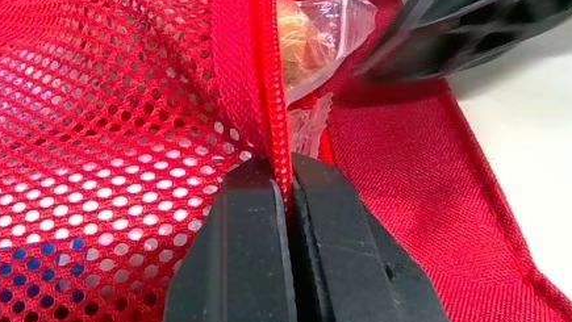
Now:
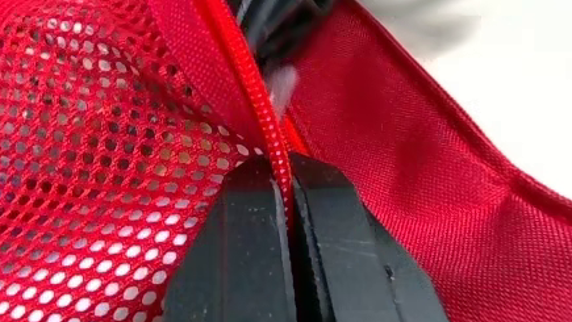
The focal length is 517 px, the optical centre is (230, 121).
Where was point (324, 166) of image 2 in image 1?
on the gripper
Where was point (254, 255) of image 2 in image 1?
on the gripper
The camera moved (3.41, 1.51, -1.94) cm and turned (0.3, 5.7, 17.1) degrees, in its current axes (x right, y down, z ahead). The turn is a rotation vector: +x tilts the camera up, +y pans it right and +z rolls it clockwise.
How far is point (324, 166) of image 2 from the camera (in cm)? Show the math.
In image 1: it moves with the camera, so can't triangulate
Estimated depth ≈ 8.2 cm
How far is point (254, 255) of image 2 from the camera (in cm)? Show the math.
In image 1: it moves with the camera, so can't triangulate
Estimated depth ≈ 6.4 cm
